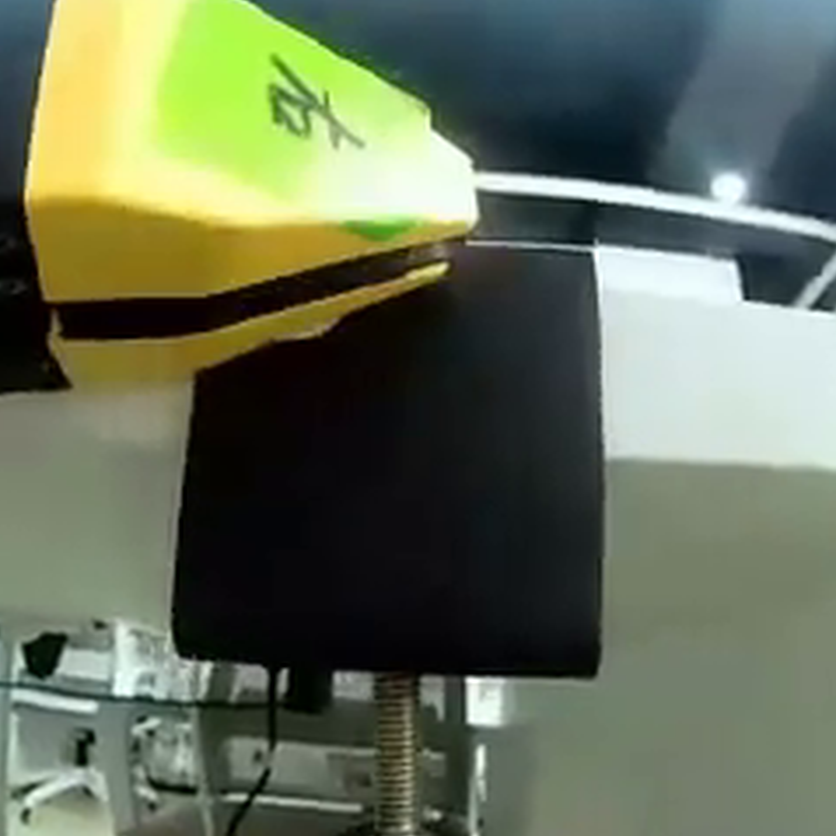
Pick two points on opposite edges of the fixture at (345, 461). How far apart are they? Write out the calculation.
True span ≈ 4.9 cm
Endpoints: (183, 461), (603, 461)
Span in pixels = 603 - 183 = 420 px
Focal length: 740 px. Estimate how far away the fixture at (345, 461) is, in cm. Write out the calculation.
Depth = focal length × true span / span in pixels = 740 × 4.9 / 420 = 8.6 cm
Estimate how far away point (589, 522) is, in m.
0.081
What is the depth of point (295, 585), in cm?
8.0
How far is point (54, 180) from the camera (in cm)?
4.2
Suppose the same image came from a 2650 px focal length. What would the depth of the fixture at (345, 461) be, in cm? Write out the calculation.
Depth = focal length × true span / span in pixels = 2650 × 4.9 / 420 = 30.9 cm
